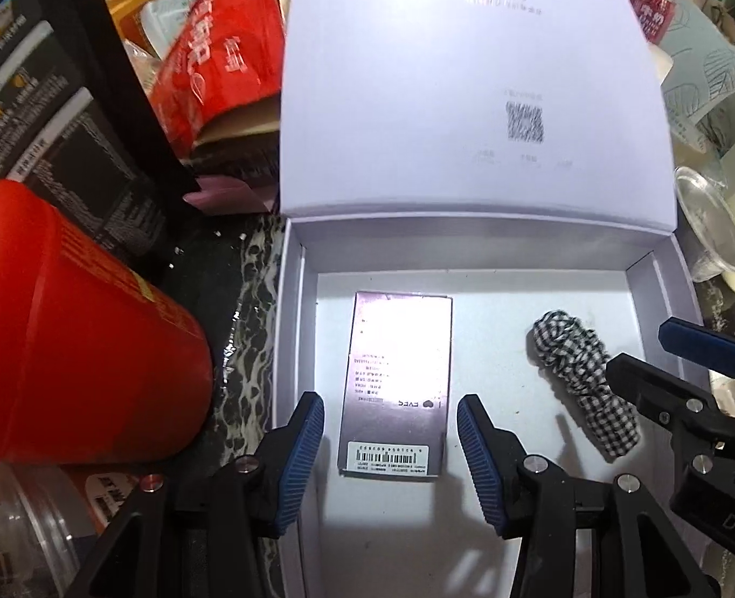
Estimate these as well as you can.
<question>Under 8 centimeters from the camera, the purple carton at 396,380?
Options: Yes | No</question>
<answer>No</answer>
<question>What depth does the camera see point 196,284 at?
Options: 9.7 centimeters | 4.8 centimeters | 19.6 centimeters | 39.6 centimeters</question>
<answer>19.6 centimeters</answer>
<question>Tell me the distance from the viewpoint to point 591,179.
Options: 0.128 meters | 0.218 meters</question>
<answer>0.128 meters</answer>
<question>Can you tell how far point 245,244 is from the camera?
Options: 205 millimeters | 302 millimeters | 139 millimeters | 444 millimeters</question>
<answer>205 millimeters</answer>
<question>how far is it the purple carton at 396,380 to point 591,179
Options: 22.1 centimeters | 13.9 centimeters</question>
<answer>13.9 centimeters</answer>
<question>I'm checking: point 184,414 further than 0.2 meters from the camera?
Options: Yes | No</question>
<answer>No</answer>
